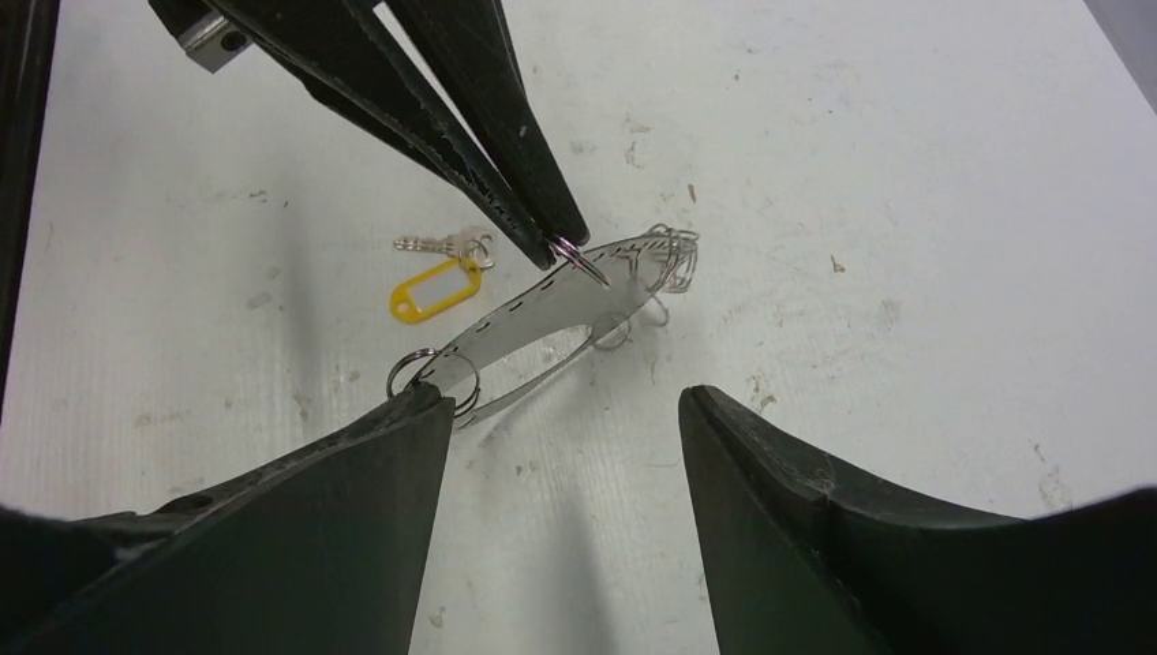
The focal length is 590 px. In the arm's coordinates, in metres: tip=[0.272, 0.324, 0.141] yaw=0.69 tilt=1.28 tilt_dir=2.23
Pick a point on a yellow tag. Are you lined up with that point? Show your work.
Yellow tag: at (407, 310)
Spot straight below the gripper: (534, 481)
Offset right in the image ≈ -0.067 m
Offset up in the image ≈ 0.082 m
Image right, in the arm's axes = (cos(yaw), sin(yaw)) = (cos(0.69), sin(0.69)) = (0.771, 0.637)
Image up, in the arm's axes = (-sin(yaw), cos(yaw)) = (-0.637, 0.771)
Move = offset right × image right + offset up × image up = -0.067 × (0.771, 0.637) + 0.082 × (-0.637, 0.771) = (-0.104, 0.021) m
New position = tip + move = (0.272, 0.324) + (-0.104, 0.021) = (0.168, 0.345) m
Length of the move = √((-0.104)² + 0.021²) = 0.106 m
Lined up (within 0.02 m)? 0.106 ≥ 0.02, so no
